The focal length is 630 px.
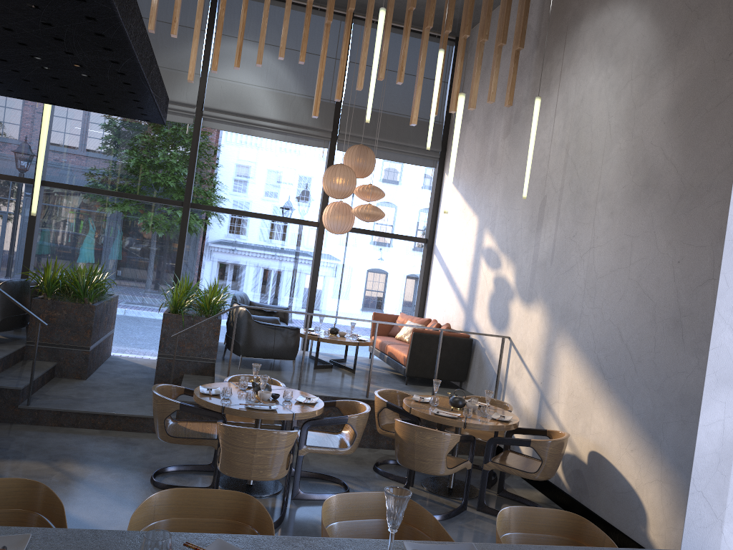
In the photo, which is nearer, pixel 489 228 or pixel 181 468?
pixel 181 468

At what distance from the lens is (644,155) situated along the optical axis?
5.40 metres

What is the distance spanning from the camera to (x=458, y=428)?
5.97 metres

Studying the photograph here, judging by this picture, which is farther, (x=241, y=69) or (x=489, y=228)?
(x=241, y=69)

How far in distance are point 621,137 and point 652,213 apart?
92 centimetres

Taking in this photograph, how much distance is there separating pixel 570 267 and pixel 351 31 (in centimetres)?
571

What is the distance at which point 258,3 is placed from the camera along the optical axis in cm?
965

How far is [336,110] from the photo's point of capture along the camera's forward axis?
996cm

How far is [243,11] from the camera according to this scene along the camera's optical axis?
689cm

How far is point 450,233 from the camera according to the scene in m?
9.71

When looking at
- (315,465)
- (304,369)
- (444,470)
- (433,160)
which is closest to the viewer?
(444,470)

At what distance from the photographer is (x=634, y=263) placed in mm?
5343

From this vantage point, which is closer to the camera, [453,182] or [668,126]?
[668,126]

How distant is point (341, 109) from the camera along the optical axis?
393 inches

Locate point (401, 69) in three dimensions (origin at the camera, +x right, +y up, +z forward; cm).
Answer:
(41, 236, 732)

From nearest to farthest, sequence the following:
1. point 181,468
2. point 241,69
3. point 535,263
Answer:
1. point 181,468
2. point 535,263
3. point 241,69

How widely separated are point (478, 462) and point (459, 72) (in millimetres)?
4479

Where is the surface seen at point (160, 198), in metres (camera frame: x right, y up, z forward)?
(-3.07, 1.14, 9.46)

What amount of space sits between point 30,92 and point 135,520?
1.43 m

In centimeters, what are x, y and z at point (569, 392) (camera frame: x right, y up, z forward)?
(193, -111, 603)

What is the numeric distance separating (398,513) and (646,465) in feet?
12.4

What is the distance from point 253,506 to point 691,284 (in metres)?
3.72

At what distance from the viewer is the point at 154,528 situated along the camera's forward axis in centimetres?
228
